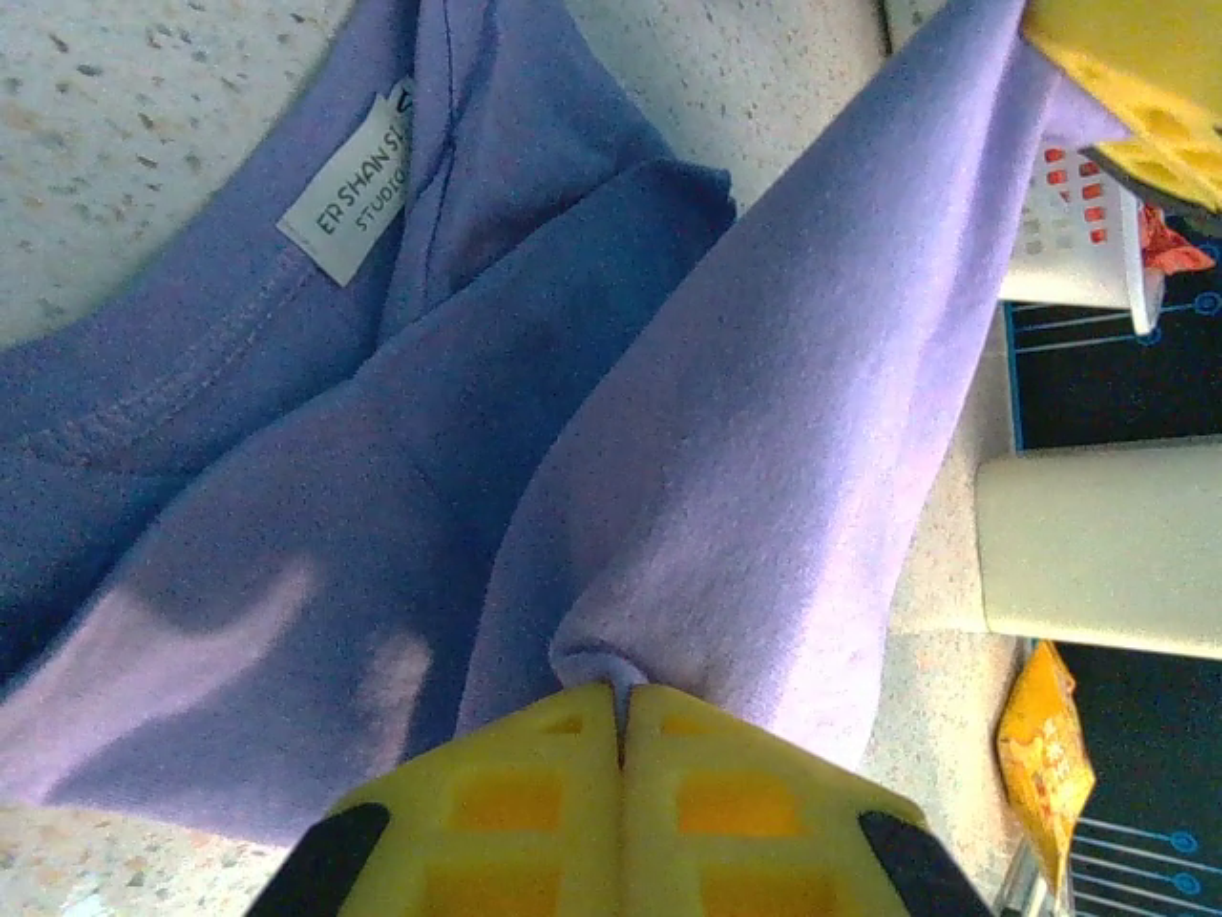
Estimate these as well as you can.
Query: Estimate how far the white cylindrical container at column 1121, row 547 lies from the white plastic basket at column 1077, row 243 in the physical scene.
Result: Close to 196mm.
